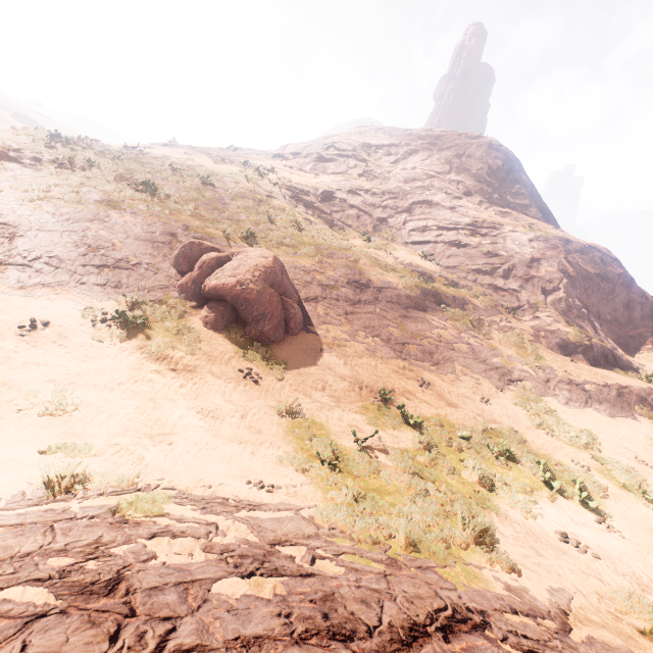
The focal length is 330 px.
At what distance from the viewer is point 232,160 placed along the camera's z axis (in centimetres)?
2789

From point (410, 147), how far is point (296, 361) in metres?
38.4

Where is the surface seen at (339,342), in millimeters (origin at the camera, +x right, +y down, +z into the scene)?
(519, 644, 13297)

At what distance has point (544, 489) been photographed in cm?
867

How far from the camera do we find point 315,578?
317 centimetres

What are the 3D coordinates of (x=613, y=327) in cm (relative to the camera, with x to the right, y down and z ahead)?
(2301, 4, 2616)

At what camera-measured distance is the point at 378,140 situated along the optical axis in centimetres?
4328

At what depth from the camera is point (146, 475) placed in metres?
5.32

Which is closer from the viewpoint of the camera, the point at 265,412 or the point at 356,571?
the point at 356,571

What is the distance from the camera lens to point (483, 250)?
2484 cm

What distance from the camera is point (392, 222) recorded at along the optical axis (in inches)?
1094

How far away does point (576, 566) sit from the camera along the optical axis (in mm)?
5898

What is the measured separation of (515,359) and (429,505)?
12668mm

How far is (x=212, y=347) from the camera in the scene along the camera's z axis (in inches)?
422

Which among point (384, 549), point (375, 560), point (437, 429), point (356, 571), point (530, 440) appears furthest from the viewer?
point (530, 440)

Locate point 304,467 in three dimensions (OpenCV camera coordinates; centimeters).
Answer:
(-45, 289, 667)

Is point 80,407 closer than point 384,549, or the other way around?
point 384,549

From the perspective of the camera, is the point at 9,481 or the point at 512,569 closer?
the point at 9,481

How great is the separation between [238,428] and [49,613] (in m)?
5.53

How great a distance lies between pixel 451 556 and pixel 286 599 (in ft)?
10.6

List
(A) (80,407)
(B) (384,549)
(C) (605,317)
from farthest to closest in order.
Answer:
(C) (605,317), (A) (80,407), (B) (384,549)

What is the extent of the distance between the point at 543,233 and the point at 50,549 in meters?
33.8

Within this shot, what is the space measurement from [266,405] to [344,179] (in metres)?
28.0
